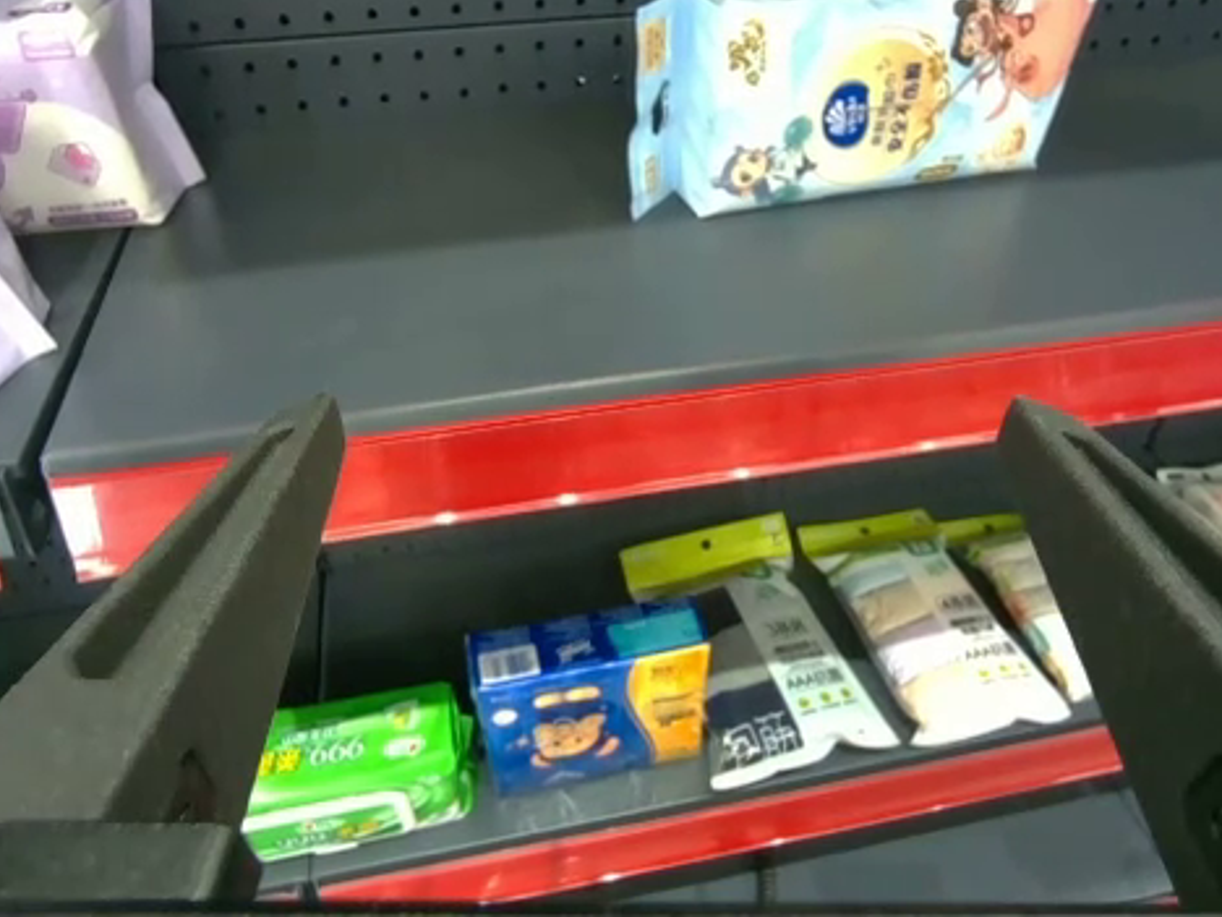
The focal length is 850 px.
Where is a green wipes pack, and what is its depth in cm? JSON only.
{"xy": [366, 764], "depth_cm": 56.8}
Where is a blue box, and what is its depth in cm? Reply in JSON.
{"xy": [588, 683], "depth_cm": 57.1}
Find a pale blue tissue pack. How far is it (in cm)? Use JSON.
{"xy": [831, 84], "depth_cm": 40.9}
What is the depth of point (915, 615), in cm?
73.0
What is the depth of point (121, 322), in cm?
38.6
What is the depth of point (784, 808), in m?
0.65
